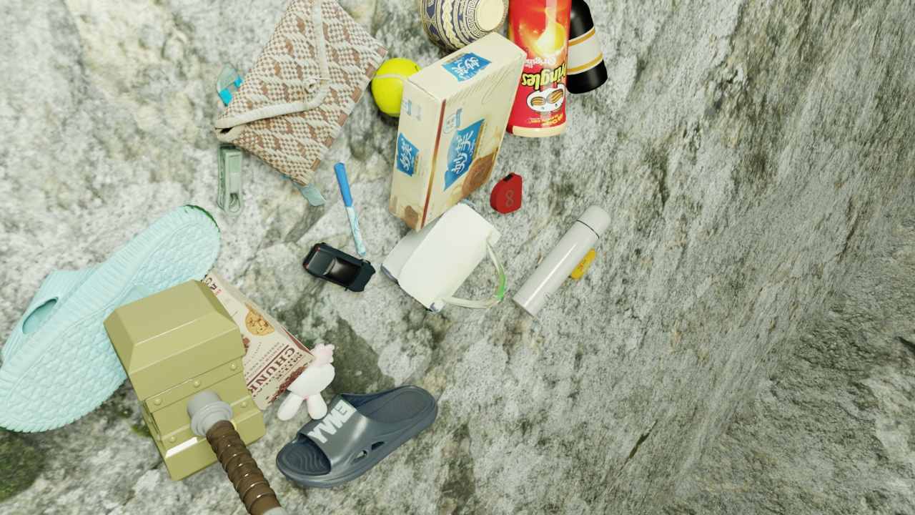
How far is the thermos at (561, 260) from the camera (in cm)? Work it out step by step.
Edge pixels: (604, 210), (523, 308)
Physical size across the line of sight ≈ 22.5 cm
Size in the image = sqrt((604 - 523)^2 + (308 - 210)^2) = 127 px
Focal length ≈ 660 px
Distance from the camera = focal length * physical size / size in the image = 660 * 22.5 / 127 = 116.9 cm
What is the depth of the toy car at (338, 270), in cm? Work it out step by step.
Edge pixels: (307, 254), (369, 280)
Physical size across the line of sight ≈ 8.7 cm
Size in the image = sqrt((369 - 307)^2 + (280 - 254)^2) = 67 px
Distance from the camera = focal length * physical size / size in the image = 660 * 8.7 / 67 = 85.7 cm
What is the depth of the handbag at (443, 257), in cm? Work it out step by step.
Edge pixels: (381, 267), (502, 268)
Physical size across the line of sight ≈ 16.1 cm
Size in the image = sqrt((502 - 381)^2 + (268 - 267)^2) = 121 px
Distance from the camera = focal length * physical size / size in the image = 660 * 16.1 / 121 = 87.8 cm
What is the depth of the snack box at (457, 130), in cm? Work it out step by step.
Edge pixels: (472, 42), (418, 230)
Physical size across the line of sight ≈ 23.6 cm
Size in the image = sqrt((472 - 418)^2 + (230 - 42)^2) = 196 px
Distance from the camera = focal length * physical size / size in the image = 660 * 23.6 / 196 = 79.5 cm
